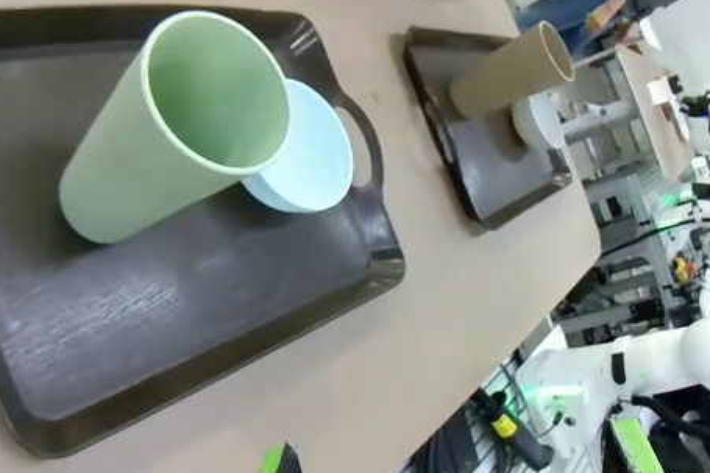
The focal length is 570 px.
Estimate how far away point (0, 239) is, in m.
0.283
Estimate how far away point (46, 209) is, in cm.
31.3
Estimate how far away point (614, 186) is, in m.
2.597
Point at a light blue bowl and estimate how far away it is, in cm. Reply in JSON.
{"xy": [309, 177], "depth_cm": 43.6}
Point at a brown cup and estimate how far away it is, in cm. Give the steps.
Position in the image: (534, 63)
Endpoints: (497, 50), (521, 99)
Apparent size = sqrt((521 - 497)**2 + (99 - 50)**2) = 55 px
Real size ~ 7.2 cm
Depth = focal length * real size / apparent size = 570 * 7.2 / 55 = 74.6 cm
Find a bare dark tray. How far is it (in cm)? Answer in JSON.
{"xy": [94, 336], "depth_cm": 31.9}
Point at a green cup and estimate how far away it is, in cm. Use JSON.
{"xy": [194, 117], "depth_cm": 31.9}
